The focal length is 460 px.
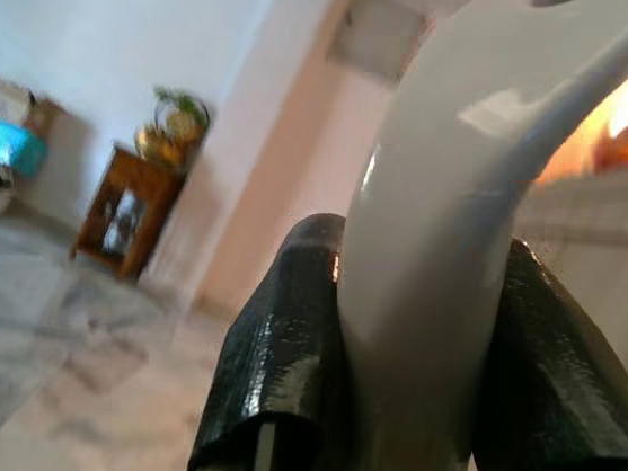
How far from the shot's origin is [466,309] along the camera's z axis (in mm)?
55

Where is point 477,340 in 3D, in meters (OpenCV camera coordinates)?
(0.021, 0.013, 0.057)

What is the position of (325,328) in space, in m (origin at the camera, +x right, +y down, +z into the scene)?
(0.001, 0.012, 0.059)

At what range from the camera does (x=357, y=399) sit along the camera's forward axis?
0.202 ft

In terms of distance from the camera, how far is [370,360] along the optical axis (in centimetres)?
5.9

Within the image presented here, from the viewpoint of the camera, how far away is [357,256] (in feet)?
0.19

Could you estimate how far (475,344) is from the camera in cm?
5.7

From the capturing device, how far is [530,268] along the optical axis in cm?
6.4

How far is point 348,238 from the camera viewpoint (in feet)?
0.20

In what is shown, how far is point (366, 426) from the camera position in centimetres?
6.3

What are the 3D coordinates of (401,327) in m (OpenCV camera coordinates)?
(0.011, 0.011, 0.056)

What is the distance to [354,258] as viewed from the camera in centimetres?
5.9
